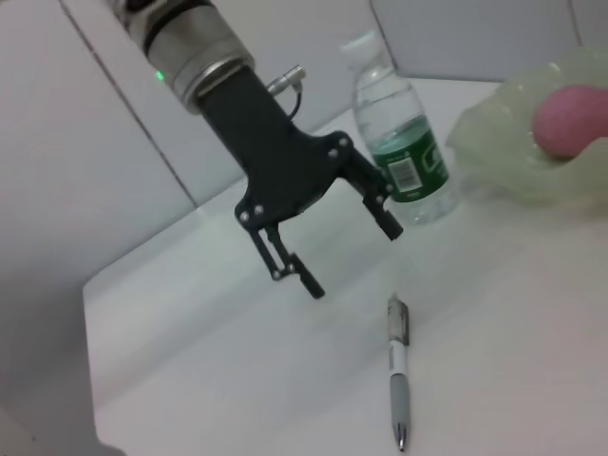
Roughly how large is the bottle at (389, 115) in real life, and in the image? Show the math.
Actual size: about 17.5 cm
Endpoints: (358, 39), (432, 219)
Size in pixels = sqrt((432 - 358)^2 + (219 - 39)^2) = 195 px
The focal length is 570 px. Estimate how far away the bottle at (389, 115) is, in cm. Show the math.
Distance = focal length * actual size / size in pixels = 570 * 17.5 / 195 = 51.2 cm
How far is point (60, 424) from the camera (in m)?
0.90
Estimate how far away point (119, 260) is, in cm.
86.1
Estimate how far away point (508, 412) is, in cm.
33.4
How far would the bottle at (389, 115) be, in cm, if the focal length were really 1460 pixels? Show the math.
Distance = focal length * actual size / size in pixels = 1460 * 17.5 / 195 = 131.0 cm
